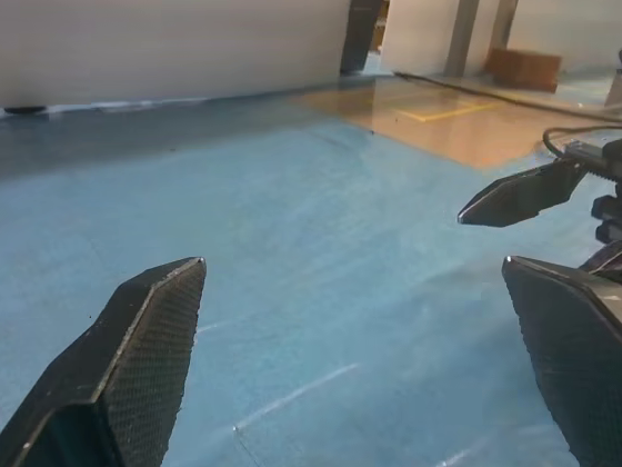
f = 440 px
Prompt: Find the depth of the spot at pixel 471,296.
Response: 26.1 centimeters

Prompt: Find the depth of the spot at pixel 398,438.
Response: 17.4 centimeters

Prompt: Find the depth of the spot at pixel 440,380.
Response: 20.1 centimeters

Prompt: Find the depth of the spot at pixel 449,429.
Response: 17.8 centimeters

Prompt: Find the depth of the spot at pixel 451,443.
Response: 17.3 centimeters

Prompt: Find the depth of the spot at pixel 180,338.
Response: 8.8 centimeters

